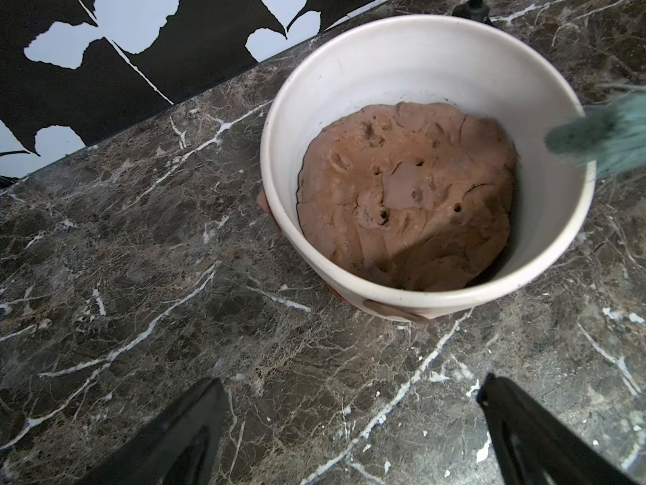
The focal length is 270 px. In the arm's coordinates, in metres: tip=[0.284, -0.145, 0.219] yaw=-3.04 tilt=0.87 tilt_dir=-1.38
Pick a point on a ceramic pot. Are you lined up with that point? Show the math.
Ceramic pot: pixel (391, 42)
Going straight down, the gripper lands at: (373, 367)
Gap right in the image ≈ 0.028 m
Gap up in the image ≈ 0.226 m
Image right, in the arm's axes = (cos(yaw), sin(yaw)) = (cos(-3.04), sin(-3.04)) = (-0.995, -0.101)
Image up, in the arm's axes = (-sin(yaw), cos(yaw)) = (0.101, -0.995)
Move = gap right · image right + gap up · image up = 0.028 · (-0.995, -0.101) + 0.226 · (0.101, -0.995) = (-0.005, -0.228) m
Target = tip + move = (0.284, -0.145) + (-0.005, -0.228) = (0.279, -0.373) m
Length of the move = √((-0.005)² + (-0.228)²) = 0.228 m
Lined up (within 0.02 m)? 0.228 ≥ 0.02, so no
